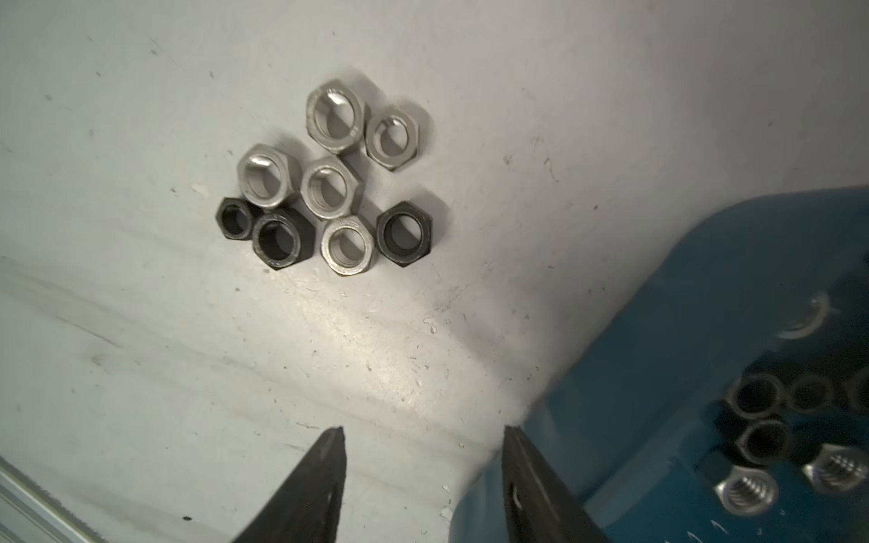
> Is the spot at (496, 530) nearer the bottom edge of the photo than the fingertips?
yes
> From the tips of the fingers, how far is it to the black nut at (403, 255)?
roughly 6.6 cm
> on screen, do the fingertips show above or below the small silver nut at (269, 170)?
below
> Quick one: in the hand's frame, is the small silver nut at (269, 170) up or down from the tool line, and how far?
6.5 cm up
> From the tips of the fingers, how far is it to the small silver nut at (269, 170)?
roughly 12.5 cm
